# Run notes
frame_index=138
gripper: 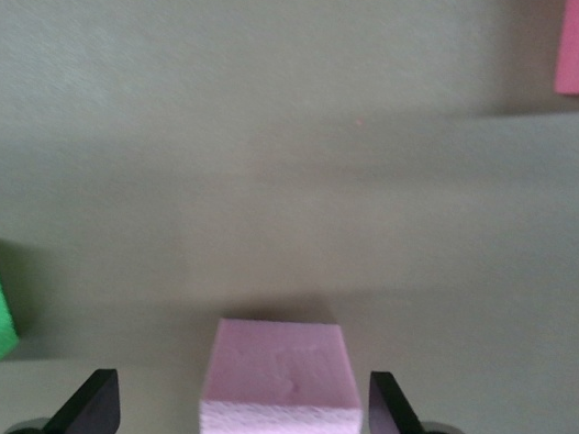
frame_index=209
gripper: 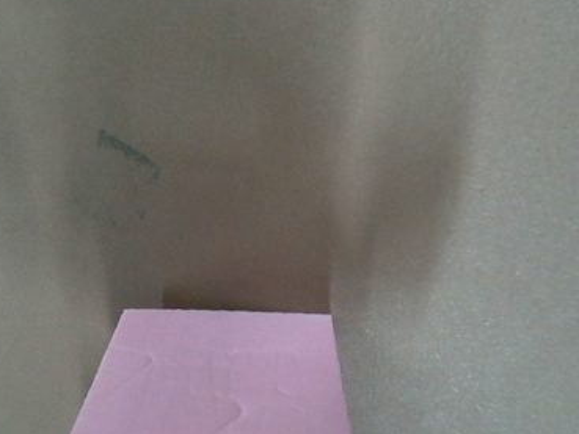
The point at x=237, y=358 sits 147 millimetres from the camera.
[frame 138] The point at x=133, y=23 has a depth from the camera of 176 millimetres.
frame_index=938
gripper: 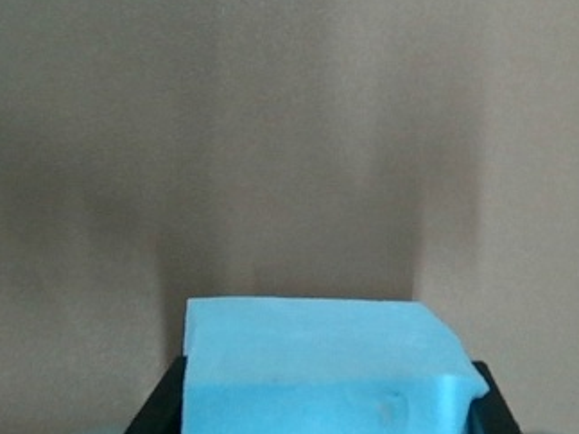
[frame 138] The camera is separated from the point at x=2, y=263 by 202 millimetres.
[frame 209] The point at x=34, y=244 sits 179 millimetres from the camera.
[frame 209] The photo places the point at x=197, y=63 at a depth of 159 millimetres.
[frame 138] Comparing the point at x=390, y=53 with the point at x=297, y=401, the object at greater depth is the point at x=390, y=53.
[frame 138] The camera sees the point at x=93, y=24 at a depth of 176 millimetres.
